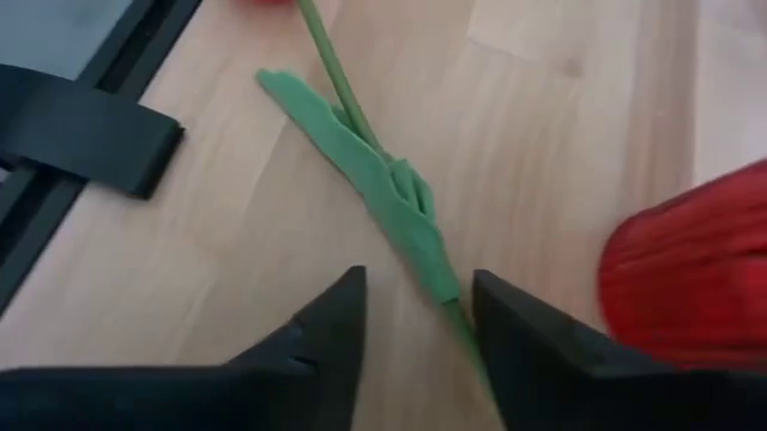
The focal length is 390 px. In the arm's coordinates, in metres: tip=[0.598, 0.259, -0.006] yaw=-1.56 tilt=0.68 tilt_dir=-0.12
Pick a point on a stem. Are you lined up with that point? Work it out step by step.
Stem: at (450, 304)
Going straight down, the gripper lands at: (420, 282)
Offset right in the image ≈ 0.005 m
Offset up in the image ≈ -0.007 m
Image right, in the arm's axes = (cos(yaw), sin(yaw)) = (cos(-1.56), sin(-1.56)) = (0.011, -1.000)
Image up, in the arm's axes = (-sin(yaw), cos(yaw)) = (1.000, 0.011)
Move = offset right × image right + offset up × image up = 0.005 × (0.011, -1.000) + (-0.007) × (1.000, 0.011) = (-0.007, -0.005) m
Target = tip + move = (0.598, 0.259) + (-0.007, -0.005) = (0.591, 0.254) m
Length of the move = √((-0.007)² + (-0.005)²) = 0.009 m
Lined up (within 0.02 m)? 0.009 < 0.02, so yes
